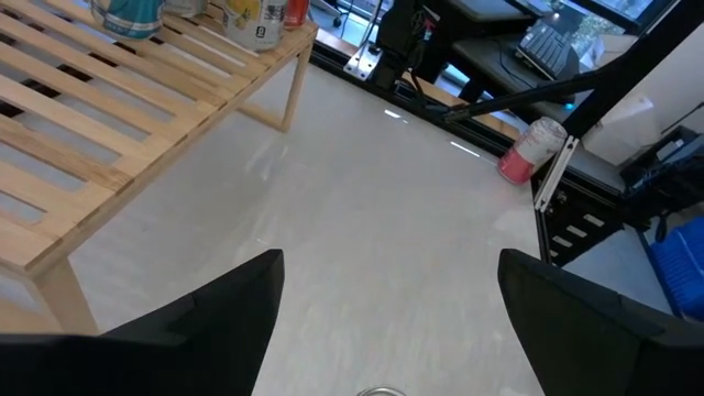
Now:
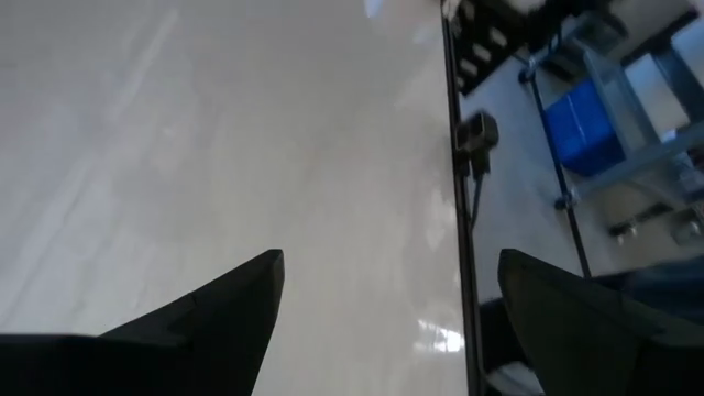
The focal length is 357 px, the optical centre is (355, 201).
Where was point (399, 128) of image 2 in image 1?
[502, 356]
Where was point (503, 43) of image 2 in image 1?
[600, 224]
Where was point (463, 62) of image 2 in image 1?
[556, 237]
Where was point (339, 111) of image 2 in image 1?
[444, 344]
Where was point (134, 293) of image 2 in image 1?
out of view
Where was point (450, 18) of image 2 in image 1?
[542, 210]
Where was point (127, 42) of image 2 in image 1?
hidden
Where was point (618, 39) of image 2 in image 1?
out of view
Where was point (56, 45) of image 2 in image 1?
hidden
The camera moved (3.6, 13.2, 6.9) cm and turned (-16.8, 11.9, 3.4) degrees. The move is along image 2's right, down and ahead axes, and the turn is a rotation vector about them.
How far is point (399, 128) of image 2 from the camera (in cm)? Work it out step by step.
Match in image 1: (502, 356)
Lens distortion: small
Corrected for the turn = (502, 356) rotated by (16.8, -11.9, -3.4) degrees = (418, 232)
Shift in y = 232 − 128 = 104 px
Pixels from centre = 232 − 201 = 31 px
Depth = (focal length × move down − pixels from centre × move ahead) / shift = (357 × 13.2 − 31 × 6.9) / 104 = (4712.4 − 213.9) / 104 = 4498.5 / 104 = 43.3 cm
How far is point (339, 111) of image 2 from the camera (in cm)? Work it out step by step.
Match in image 1: (444, 344)
Lens distortion: small
Corrected for the turn = (444, 344) rotated by (16.8, -11.9, -3.4) degrees = (369, 227)
Shift in y = 227 − 111 = 116 px
Pixels from centre = 227 − 201 = 26 px
Depth = (focal length × move down − pixels from centre × move ahead) / shift = (357 × 13.2 − 26 × 6.9) / 116 = (4712.4 − 179.4) / 116 = 4533 / 116 = 39.1 cm
